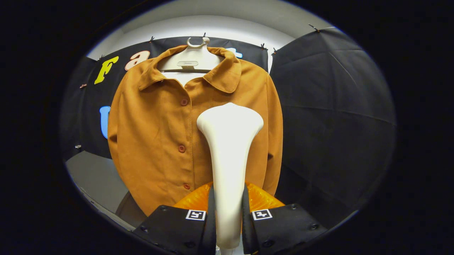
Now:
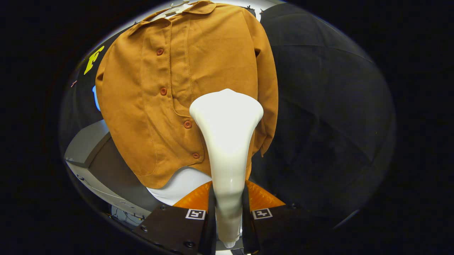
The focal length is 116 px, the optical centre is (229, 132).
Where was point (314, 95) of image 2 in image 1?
[312, 163]
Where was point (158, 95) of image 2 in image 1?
[182, 187]
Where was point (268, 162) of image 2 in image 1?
hidden
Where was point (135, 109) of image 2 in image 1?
[158, 189]
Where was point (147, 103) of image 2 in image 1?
[170, 189]
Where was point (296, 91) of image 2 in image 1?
[296, 158]
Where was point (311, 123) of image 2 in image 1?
[306, 187]
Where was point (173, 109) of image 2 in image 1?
hidden
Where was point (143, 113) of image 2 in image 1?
[166, 194]
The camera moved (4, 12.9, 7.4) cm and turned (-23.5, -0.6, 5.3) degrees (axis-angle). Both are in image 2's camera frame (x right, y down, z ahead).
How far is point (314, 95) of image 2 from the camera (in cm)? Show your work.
Match in image 1: (312, 163)
Lens distortion: too large to triangulate
Estimated depth ≈ 37.1 cm
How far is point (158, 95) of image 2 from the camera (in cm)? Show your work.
Match in image 1: (182, 187)
Lens distortion: too large to triangulate
Estimated depth ≈ 17.6 cm
